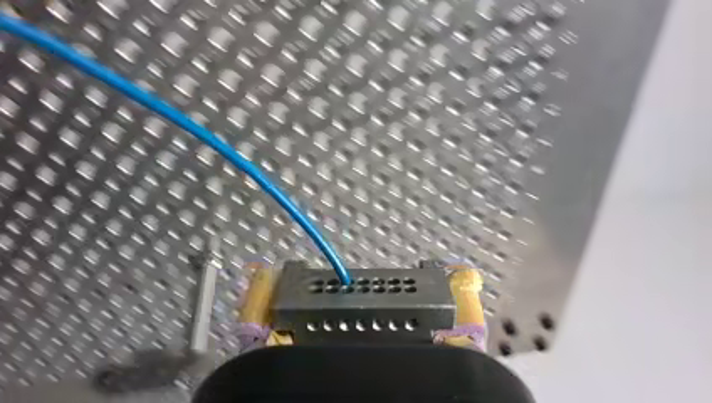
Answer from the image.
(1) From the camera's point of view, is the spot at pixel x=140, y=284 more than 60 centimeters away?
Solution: no
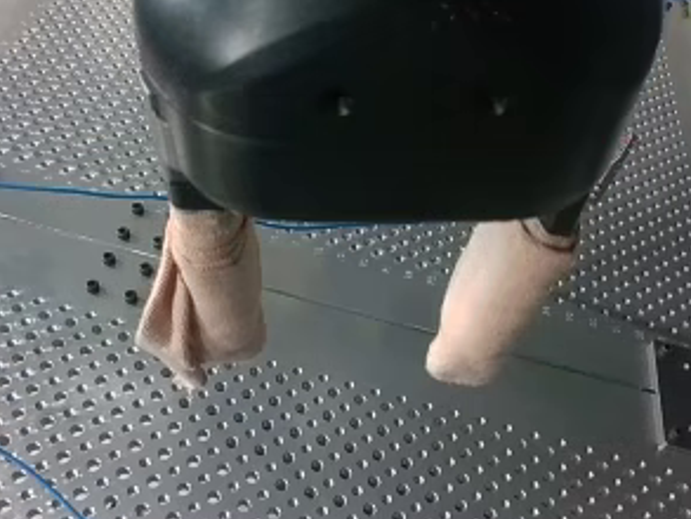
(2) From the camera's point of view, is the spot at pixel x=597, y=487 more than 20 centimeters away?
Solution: yes
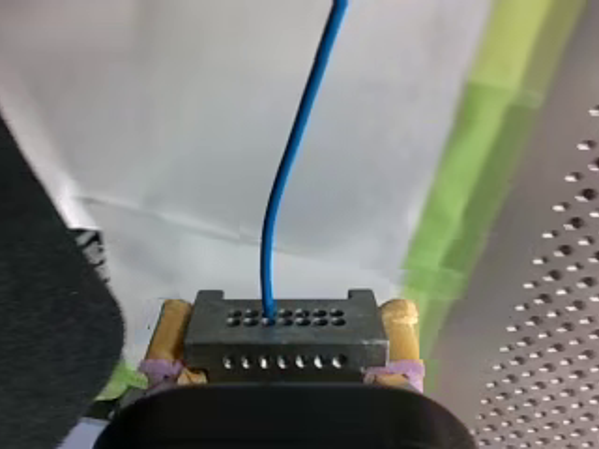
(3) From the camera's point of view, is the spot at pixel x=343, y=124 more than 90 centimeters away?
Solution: no
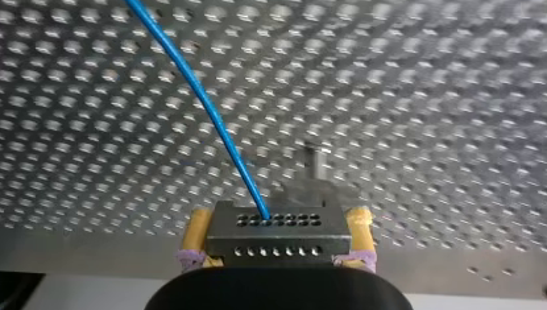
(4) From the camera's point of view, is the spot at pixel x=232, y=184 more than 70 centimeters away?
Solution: no
